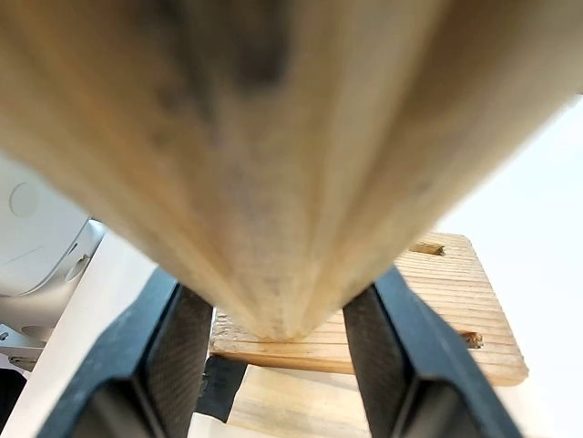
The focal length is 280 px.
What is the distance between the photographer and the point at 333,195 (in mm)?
49

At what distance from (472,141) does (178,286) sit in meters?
0.068

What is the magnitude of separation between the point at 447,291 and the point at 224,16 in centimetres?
14.6

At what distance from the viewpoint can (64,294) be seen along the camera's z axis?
23.5 centimetres

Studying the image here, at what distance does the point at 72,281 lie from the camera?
0.236m

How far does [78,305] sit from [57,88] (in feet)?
0.740

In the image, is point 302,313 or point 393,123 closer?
point 393,123

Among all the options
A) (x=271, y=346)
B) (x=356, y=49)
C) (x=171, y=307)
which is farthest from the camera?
(x=271, y=346)

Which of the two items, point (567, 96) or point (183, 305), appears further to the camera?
point (183, 305)

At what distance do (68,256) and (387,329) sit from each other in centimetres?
26.6

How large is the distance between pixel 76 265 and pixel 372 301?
26.3 cm

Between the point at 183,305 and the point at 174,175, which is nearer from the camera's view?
the point at 174,175

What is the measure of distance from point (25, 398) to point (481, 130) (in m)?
0.258

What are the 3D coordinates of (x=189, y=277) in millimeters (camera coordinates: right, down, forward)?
(-23, 10, 66)

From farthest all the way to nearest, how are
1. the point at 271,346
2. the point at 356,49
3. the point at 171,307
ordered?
the point at 271,346 → the point at 171,307 → the point at 356,49

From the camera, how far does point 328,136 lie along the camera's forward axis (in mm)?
42

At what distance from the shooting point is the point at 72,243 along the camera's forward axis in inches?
9.15

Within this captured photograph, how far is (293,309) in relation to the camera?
77 millimetres

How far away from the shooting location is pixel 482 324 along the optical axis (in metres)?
0.129

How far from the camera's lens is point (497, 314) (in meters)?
0.133

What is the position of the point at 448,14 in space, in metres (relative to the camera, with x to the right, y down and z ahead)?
(0.020, -0.028, 0.034)

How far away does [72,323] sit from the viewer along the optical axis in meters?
0.200

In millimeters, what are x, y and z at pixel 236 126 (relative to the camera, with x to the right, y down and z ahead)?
(-7, -16, 40)
